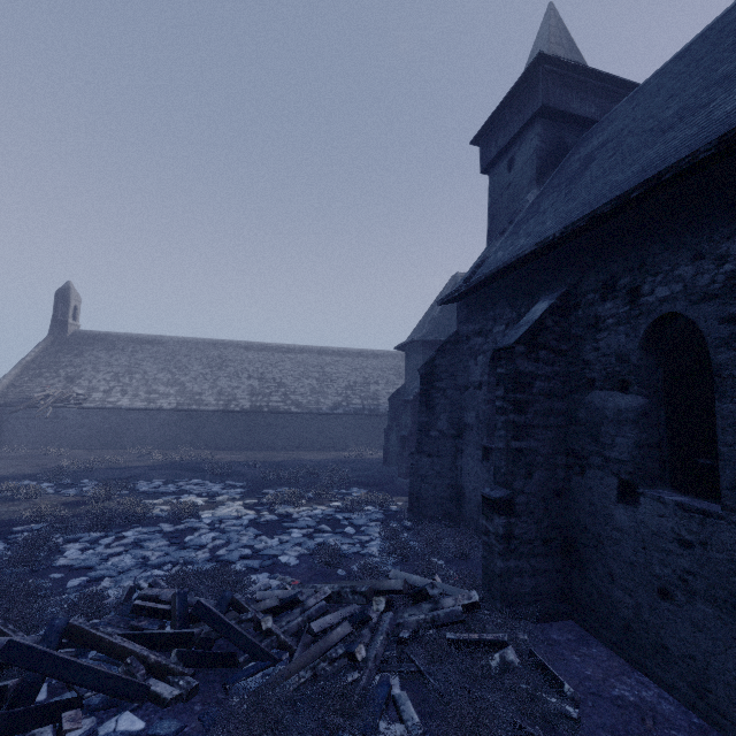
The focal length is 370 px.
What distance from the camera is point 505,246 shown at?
11.0 metres

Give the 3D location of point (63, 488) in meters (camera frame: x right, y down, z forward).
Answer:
(-12.25, 4.84, 14.82)

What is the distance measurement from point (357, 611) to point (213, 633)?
2.26 metres

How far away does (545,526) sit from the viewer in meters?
6.81

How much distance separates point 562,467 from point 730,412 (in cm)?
289

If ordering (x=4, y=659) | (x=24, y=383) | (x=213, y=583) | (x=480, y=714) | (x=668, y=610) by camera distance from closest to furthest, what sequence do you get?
1. (x=480, y=714)
2. (x=4, y=659)
3. (x=668, y=610)
4. (x=213, y=583)
5. (x=24, y=383)

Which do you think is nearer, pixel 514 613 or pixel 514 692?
pixel 514 692

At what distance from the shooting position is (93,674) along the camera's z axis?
15.2ft

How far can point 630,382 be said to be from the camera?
5.91 m

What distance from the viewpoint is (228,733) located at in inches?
151

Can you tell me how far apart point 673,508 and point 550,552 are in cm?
235

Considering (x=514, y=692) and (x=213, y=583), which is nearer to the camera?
(x=514, y=692)

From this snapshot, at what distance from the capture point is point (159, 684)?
4777 mm

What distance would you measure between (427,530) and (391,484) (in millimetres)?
7155

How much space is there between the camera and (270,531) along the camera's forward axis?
10734 mm

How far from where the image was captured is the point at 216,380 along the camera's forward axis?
97.5ft

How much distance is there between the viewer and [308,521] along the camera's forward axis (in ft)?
37.8

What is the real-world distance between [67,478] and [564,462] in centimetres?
1878

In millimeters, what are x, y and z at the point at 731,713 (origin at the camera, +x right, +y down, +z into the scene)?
(4331, 4112, 4379)

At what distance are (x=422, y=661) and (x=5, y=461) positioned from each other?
25.1m

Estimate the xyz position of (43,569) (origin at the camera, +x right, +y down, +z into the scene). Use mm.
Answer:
(-7076, 4396, 8016)

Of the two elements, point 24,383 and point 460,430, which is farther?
point 24,383

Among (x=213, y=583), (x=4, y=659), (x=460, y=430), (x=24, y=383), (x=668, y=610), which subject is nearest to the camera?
(x=4, y=659)
